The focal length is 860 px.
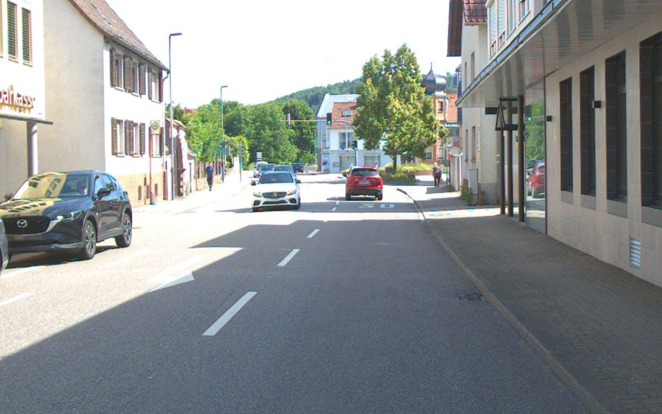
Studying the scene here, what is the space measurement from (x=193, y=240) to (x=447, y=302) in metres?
10.8

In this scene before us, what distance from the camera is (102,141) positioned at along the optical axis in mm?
33388

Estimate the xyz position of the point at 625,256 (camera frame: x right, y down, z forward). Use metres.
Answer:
(4.11, 0.66, 11.75)

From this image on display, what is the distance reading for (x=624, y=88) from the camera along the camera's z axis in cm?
1221

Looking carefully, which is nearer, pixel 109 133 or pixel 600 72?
pixel 600 72

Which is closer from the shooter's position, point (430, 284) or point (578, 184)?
point (430, 284)

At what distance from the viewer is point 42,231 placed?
53.4 feet

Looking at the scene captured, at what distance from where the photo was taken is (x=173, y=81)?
1761 inches

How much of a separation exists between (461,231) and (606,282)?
10.3 m

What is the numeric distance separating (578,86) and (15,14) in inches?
647

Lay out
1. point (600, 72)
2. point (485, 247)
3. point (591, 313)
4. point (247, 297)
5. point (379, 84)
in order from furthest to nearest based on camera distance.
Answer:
point (379, 84)
point (485, 247)
point (600, 72)
point (247, 297)
point (591, 313)

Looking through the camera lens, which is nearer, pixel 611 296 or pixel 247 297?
pixel 611 296

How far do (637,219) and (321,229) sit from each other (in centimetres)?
1269

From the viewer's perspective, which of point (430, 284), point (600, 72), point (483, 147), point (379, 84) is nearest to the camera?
point (430, 284)

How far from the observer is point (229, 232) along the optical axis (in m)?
22.2

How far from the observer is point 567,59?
14.6m

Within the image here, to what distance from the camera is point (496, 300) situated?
10081 millimetres

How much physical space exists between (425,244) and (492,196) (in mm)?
15109

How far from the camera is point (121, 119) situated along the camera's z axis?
3513 centimetres

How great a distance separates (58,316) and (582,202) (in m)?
8.91

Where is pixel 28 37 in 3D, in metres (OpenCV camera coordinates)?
(-8.70, -4.66, 25.18)

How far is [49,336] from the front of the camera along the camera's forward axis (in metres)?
8.28

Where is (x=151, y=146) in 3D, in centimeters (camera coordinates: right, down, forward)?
(-826, -267, 4014)
